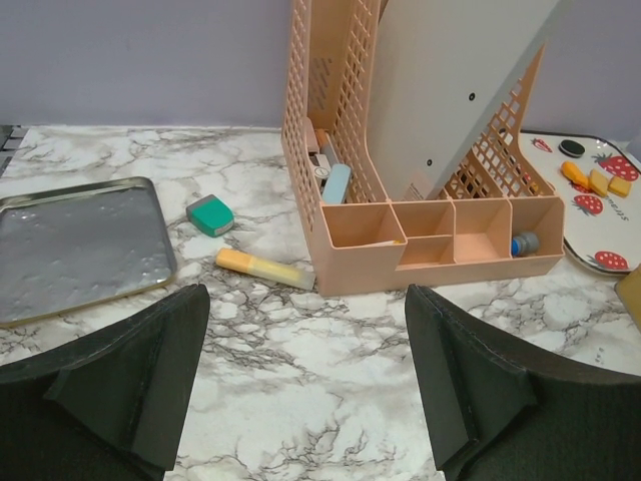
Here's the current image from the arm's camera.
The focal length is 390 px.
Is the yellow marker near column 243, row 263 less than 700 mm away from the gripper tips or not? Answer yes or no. Yes
